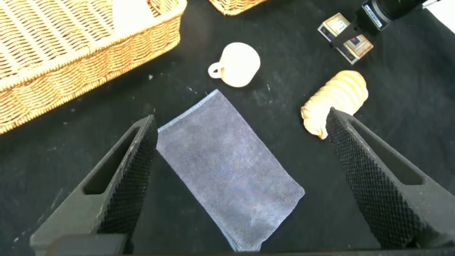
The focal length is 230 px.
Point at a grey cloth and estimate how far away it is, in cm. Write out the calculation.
Pixel: (239, 182)
Endpoints: (186, 111), (275, 228)
Apparent size = √((275 − 186)² + (228 − 111)²) = 147 px
Actual size ≈ 17.8 cm
Distance from the camera = focal length × actual size / apparent size = 230 × 17.8 / 147 = 27.9 cm
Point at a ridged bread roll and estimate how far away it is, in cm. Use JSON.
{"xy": [343, 93], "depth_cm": 34.9}
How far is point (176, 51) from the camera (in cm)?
33.7
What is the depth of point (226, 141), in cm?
29.4
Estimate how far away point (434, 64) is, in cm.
50.1
